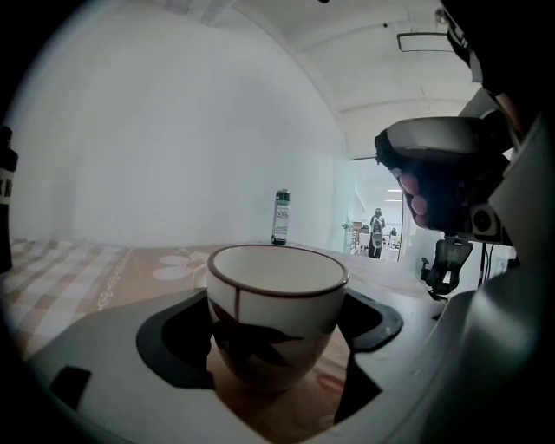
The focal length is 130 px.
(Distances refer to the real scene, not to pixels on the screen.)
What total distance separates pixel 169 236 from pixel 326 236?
1.308 m

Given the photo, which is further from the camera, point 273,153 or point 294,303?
point 273,153

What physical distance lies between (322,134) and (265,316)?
1.478 m

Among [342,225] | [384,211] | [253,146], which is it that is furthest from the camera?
[384,211]

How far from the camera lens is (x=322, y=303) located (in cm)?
6.6

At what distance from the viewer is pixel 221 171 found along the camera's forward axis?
460 millimetres

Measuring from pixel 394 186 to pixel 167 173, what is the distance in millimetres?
3697

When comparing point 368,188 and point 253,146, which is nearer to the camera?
point 253,146

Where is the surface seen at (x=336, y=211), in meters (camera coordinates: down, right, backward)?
(-0.132, 0.729, -1.519)

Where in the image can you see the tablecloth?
(130, 270)

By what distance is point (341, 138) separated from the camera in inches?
63.76

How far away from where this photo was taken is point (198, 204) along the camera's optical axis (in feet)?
1.340

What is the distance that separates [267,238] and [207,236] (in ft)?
1.016

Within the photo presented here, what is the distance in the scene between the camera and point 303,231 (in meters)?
0.949

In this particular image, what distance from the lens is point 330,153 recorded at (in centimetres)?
130.7

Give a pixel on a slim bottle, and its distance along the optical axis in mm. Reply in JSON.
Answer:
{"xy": [280, 218], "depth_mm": 601}

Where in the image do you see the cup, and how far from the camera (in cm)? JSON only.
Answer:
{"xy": [276, 325], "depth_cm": 6.2}

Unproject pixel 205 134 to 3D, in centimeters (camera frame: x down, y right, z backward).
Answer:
(-31.8, -26.1, -39.0)

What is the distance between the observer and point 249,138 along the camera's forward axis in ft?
1.757

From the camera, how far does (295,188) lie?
831 mm
